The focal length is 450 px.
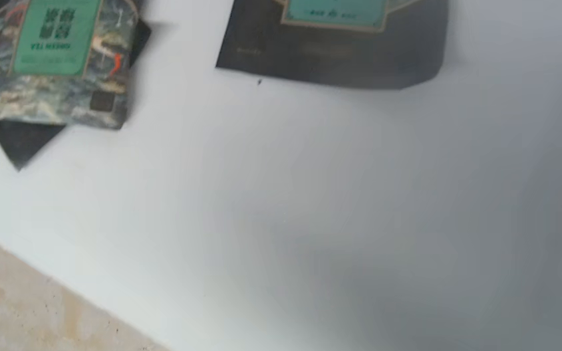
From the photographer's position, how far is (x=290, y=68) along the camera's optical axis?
0.171 m

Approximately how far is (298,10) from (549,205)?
0.102 meters

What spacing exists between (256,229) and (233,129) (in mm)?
36

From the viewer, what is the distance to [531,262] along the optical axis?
152mm

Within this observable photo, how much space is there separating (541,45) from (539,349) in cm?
9.0

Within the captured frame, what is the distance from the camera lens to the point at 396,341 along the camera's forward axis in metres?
0.148

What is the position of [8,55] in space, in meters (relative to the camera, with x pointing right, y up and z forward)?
(-0.118, 0.048, 0.172)

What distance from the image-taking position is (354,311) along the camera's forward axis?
0.495 feet

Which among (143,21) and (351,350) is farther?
(143,21)

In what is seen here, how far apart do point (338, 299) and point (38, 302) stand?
1.507ft

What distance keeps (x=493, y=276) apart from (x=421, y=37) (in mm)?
76

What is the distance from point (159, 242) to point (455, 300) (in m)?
0.095

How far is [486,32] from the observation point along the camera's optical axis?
0.171m

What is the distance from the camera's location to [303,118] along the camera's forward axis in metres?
0.167

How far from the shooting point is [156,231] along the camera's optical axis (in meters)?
0.160

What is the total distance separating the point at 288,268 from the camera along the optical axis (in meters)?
0.155

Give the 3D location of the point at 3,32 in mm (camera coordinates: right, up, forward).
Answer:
(-124, 59, 176)

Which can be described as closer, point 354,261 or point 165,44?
point 354,261

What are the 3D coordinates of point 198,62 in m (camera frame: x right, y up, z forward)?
(-0.034, 0.043, 0.176)

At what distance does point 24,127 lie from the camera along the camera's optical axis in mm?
171

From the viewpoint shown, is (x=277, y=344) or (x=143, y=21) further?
(x=143, y=21)
